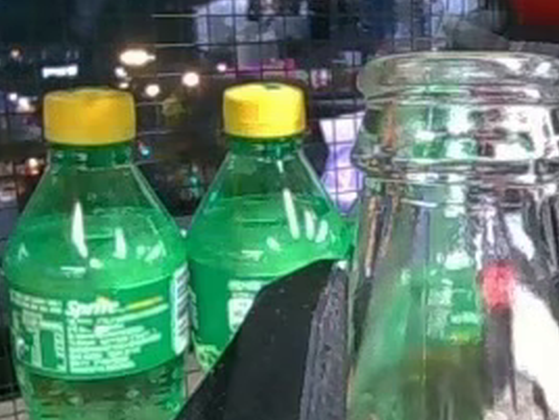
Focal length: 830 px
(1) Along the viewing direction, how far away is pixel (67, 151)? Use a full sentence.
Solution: The range from the camera to pixel (67, 151) is 0.293m.
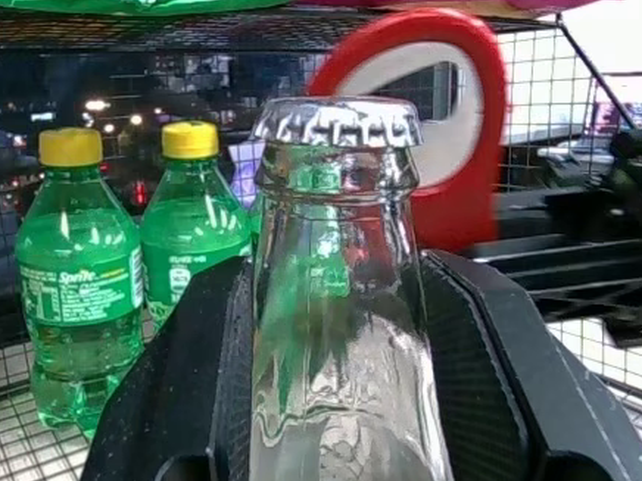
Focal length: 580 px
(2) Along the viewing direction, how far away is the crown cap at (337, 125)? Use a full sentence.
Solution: The range from the camera to the crown cap at (337, 125) is 0.096m.
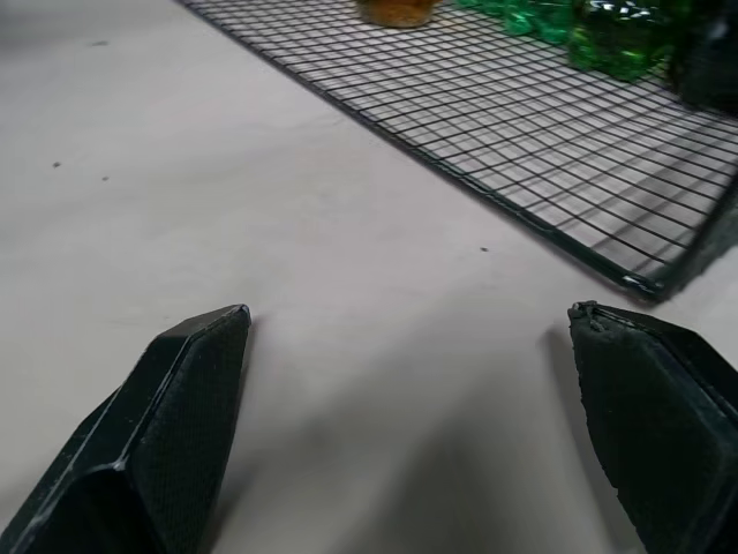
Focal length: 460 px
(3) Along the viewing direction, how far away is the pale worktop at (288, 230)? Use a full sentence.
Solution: The range from the camera to the pale worktop at (288, 230) is 0.134m.
